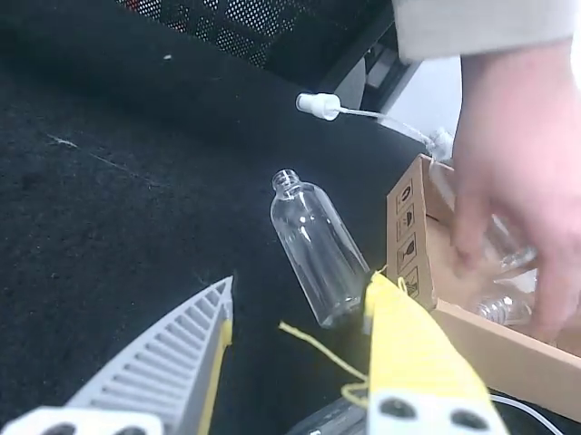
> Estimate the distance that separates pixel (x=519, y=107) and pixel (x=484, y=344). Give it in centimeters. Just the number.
13.4
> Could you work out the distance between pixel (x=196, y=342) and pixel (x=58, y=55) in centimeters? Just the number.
31.8
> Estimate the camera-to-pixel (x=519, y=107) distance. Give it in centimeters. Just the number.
22.1
